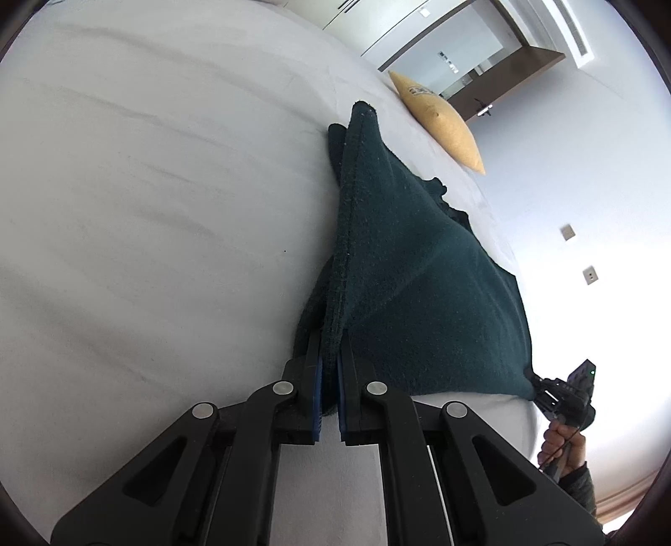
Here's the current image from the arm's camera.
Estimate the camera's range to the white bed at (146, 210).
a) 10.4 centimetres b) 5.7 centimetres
a
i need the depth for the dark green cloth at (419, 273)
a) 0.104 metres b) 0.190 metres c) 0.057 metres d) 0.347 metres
b
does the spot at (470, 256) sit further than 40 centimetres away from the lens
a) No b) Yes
a
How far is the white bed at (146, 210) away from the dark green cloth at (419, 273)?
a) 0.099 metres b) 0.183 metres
b
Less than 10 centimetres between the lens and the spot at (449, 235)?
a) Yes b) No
b
